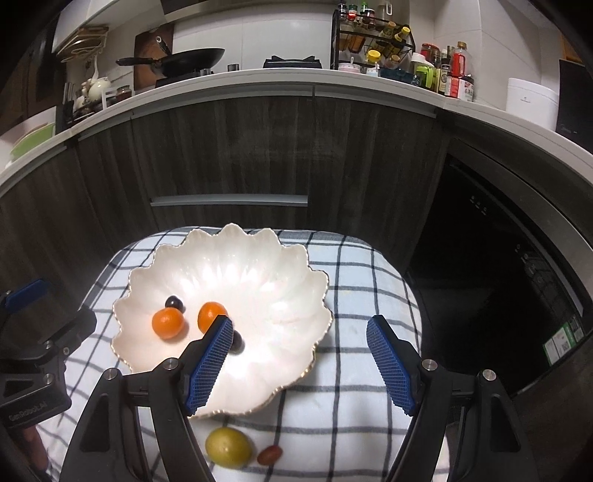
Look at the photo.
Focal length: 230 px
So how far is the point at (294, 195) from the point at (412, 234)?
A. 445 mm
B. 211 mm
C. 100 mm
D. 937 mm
A

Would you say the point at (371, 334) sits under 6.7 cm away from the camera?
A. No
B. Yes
A

